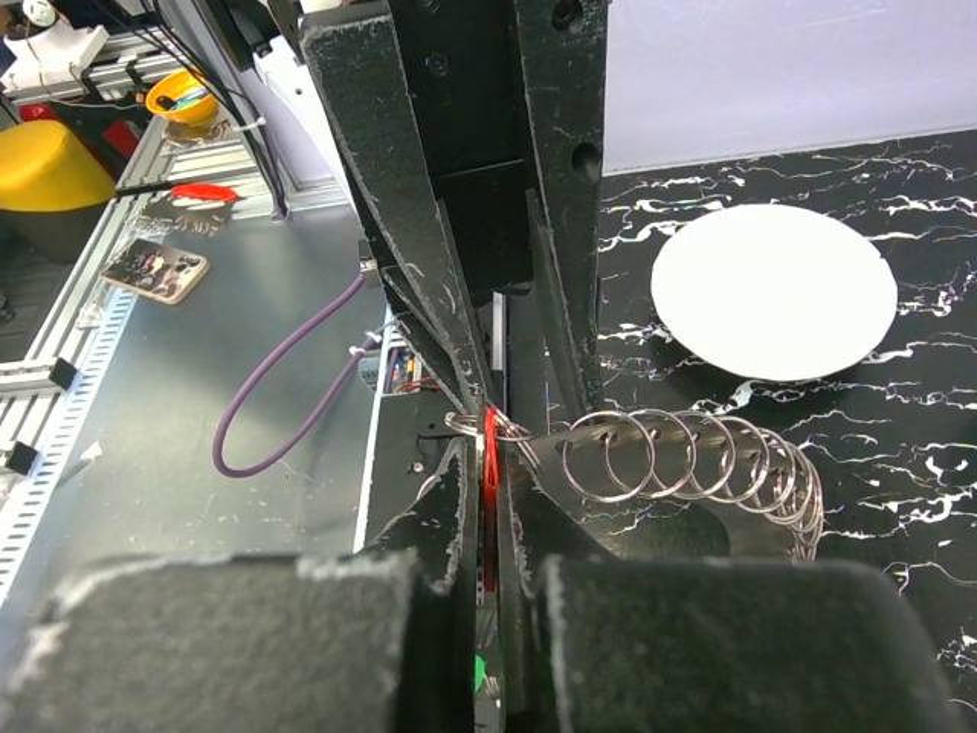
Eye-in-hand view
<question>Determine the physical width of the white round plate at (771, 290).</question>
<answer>It's about 20.6 centimeters across.</answer>
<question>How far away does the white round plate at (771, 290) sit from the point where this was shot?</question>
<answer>That's 57.3 centimeters.</answer>
